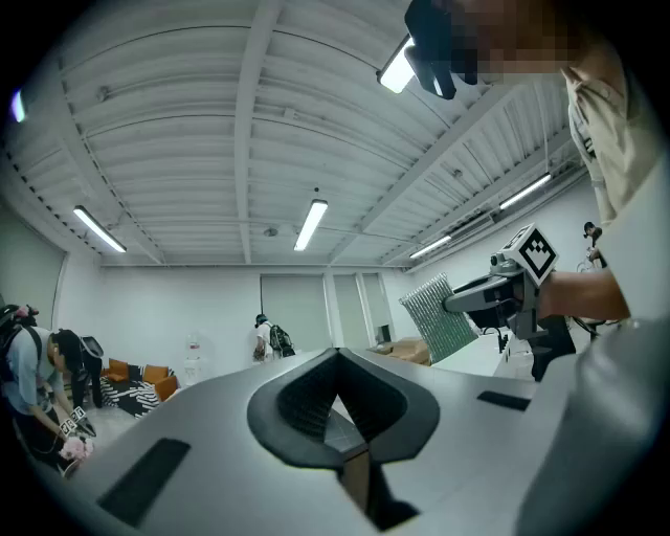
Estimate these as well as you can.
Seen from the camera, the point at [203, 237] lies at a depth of 223.0 centimetres.
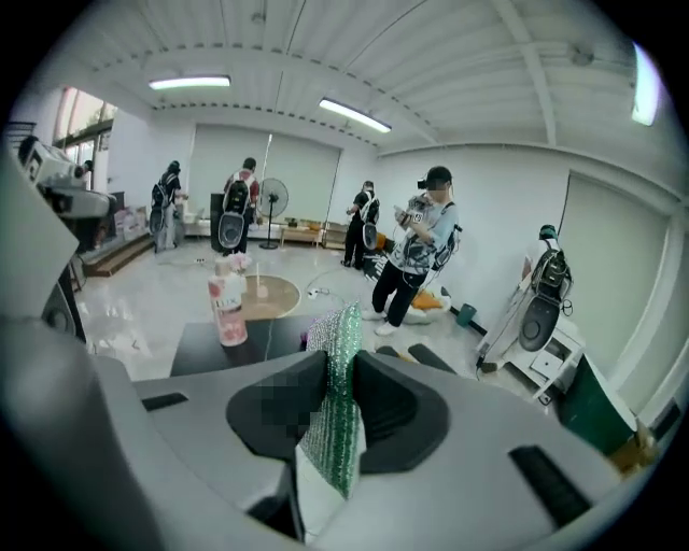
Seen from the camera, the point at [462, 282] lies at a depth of 217.0 centimetres.
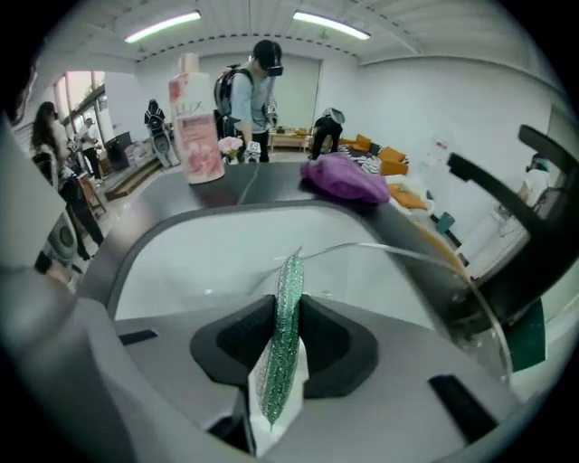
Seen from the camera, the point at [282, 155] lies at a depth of 298.1 centimetres.
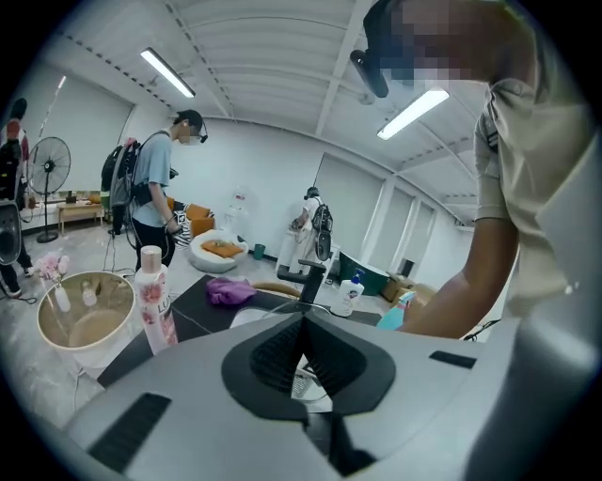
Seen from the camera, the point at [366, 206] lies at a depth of 297.4 centimetres.
